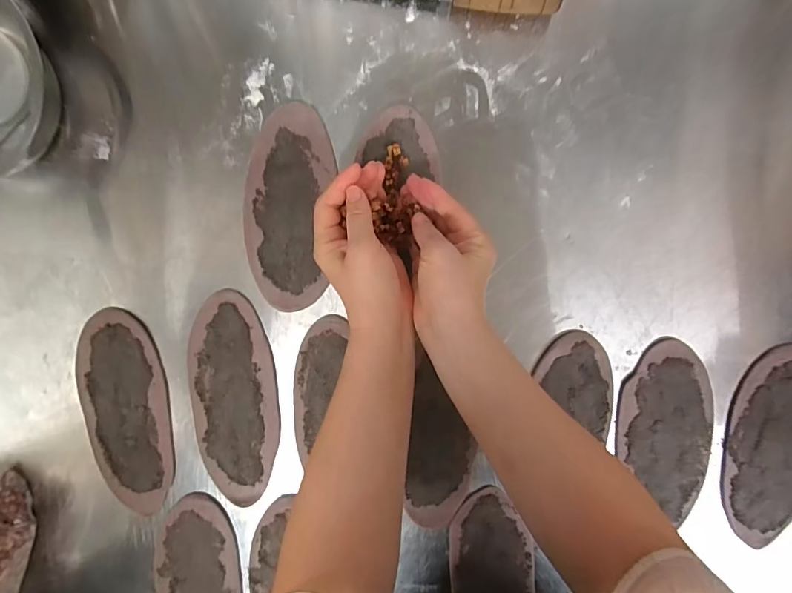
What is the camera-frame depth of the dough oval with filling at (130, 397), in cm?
43.9
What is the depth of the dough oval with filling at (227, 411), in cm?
43.8
